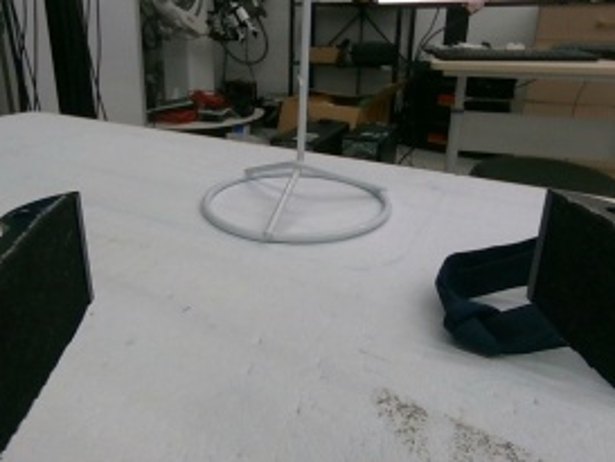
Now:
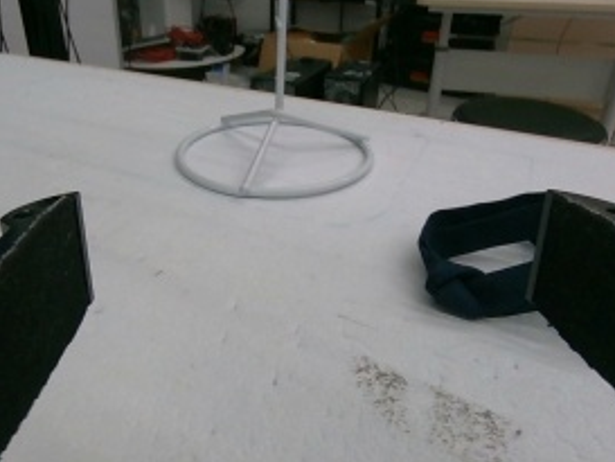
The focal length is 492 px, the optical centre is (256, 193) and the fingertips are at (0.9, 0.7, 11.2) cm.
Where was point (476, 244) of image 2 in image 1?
[492, 286]
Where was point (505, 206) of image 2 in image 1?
[520, 248]
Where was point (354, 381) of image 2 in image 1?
[376, 412]
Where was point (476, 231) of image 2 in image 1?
[492, 272]
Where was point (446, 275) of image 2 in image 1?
[462, 312]
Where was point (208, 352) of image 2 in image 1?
[234, 382]
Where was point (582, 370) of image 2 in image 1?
[600, 406]
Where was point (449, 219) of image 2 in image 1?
[465, 262]
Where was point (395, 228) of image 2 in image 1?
[413, 272]
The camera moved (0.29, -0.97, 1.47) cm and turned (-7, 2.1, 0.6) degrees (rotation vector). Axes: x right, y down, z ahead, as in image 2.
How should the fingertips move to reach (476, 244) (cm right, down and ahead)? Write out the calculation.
Same point in image 1: (492, 286)
Lens distortion: small
Corrected for the turn = (492, 286) rotated by (7, -2.1, -0.6) degrees = (467, 222)
Shift in y = 222 − 244 = -22 px
Pixels from centre = 222 − 193 = 29 px
Depth = (focal length × move down − pixels from centre × move ahead) / shift = (492 × (-0.97) − 29 × 1.47) / (-22) = (-477.24 − 42.63) / (-22) = -519.87 / (-22) = 23.6 cm
Right of the camera = (x − centre x) × depth / focal length = (476 − 256) × 23.6 / 492 = 10.6 cm
Down from the camera = (y − centre y) × depth / focal length = (244 − 193) × 23.6 / 492 = 2.4 cm
From the fingertips = (right, down, depth) − fingertips = (10.6, 2.4, 23.6) − (0.9, 0.7, 11.2) = (9.7, 1.7, 12.4) cm
Between the fingers? no
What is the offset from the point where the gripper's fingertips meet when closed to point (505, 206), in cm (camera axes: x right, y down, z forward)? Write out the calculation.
Same point in image 1: (520, 248)
Lens distortion: small
Corrected for the turn = (520, 248) rotated by (7, -2.1, -0.6) degrees = (496, 185)
Shift in y = 185 − 206 = -21 px
Pixels from centre = 185 − 193 = -8 px
Depth = (focal length × move down − pixels from centre × move ahead) / shift = (492 × (-0.97) − (-8) × 1.47) / (-21) = (-477.24 − (-11.76)) / (-21) = -465.48 / (-21) = 22.2 cm
Right of the camera = (x − centre x) × depth / focal length = (505 − 256) × 22.2 / 492 = 11.2 cm
Down from the camera = (y − centre y) × depth / focal length = (206 − 193) × 22.2 / 492 = 0.6 cm
From the fingertips = (right, down, depth) − fingertips = (11.2, 0.6, 22.2) − (0.9, 0.7, 11.2) = (10.3, -0.1, 11.0) cm
Between the fingers? no
